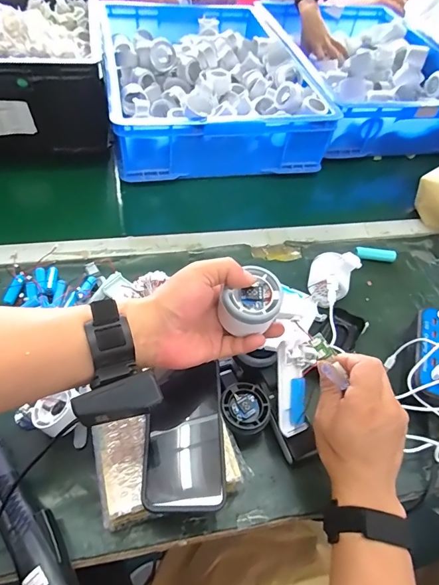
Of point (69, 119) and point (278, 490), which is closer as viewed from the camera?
point (278, 490)

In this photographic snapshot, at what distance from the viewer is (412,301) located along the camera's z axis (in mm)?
617

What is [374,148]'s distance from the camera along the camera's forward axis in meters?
0.85

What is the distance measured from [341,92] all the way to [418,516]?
3.361 feet

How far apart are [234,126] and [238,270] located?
429 millimetres

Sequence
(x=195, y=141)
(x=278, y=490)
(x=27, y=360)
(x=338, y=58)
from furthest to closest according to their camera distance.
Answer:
(x=338, y=58) → (x=195, y=141) → (x=278, y=490) → (x=27, y=360)

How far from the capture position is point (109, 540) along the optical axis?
37.0cm

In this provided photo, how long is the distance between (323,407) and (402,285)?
34.5 cm

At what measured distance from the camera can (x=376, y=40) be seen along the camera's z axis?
1.10m

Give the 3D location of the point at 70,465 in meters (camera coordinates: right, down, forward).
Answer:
(-0.165, 0.192, 0.413)

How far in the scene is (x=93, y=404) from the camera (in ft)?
0.99

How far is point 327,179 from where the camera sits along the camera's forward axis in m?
0.88

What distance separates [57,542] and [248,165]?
0.68 metres

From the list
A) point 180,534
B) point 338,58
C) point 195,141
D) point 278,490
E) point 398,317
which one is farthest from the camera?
point 338,58

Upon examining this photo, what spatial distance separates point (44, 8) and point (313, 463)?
108.7 cm

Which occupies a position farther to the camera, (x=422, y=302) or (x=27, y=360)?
(x=422, y=302)

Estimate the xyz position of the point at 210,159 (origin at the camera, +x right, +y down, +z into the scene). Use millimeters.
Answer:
(-18, -249, 735)

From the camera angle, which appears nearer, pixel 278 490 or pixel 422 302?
pixel 278 490

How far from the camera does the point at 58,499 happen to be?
38.8 cm

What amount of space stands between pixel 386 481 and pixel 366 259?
0.41m

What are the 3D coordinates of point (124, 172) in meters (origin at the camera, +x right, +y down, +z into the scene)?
(-0.176, -0.221, 0.715)

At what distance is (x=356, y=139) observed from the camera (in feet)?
2.71

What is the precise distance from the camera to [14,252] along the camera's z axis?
0.58 meters
